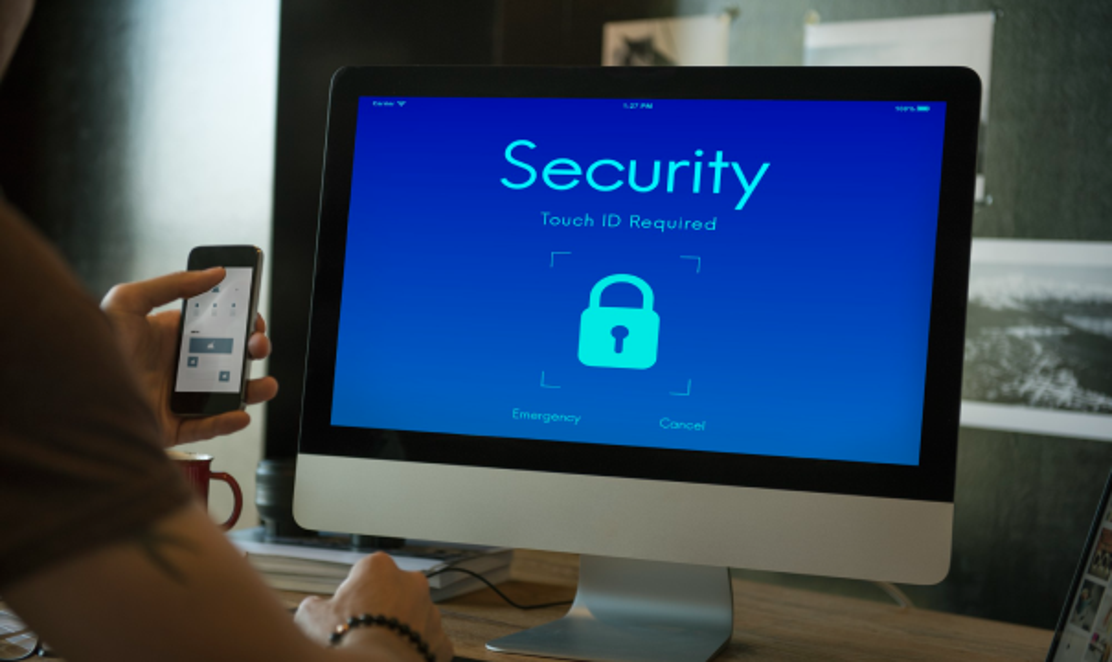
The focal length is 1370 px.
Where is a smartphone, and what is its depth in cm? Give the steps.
Pixel: (217, 333)
Edge pixels: (199, 414), (236, 247)
Size in the image = sqrt((236 - 199)^2 + (414 - 247)^2) = 171 px
Physical size ≈ 13.2 cm
Distance from the camera = focal length * physical size / size in the image = 1370 * 13.2 / 171 = 105.8 cm
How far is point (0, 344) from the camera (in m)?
0.61
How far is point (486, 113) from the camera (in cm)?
99.2
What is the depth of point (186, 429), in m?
1.08
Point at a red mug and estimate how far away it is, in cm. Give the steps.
Pixel: (203, 479)
Edge pixels: (177, 451), (238, 521)
Size in the image = sqrt((238 - 177)^2 + (521 - 451)^2) = 93 px
Physical size ≈ 6.4 cm
Distance from the camera = focal length * physical size / size in the image = 1370 * 6.4 / 93 = 94.3 cm
